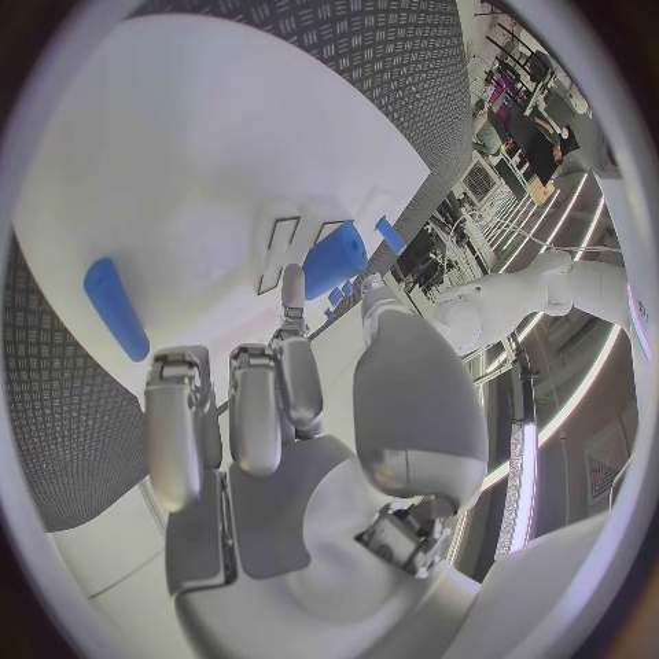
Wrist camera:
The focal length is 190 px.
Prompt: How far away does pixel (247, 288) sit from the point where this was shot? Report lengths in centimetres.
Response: 13.9

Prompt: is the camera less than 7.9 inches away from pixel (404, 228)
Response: No

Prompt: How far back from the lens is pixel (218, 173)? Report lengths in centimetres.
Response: 6.2

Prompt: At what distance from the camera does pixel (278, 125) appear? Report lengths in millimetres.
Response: 64

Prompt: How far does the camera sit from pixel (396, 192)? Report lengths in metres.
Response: 0.205

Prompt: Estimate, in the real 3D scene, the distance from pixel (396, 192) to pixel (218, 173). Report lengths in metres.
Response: 0.219

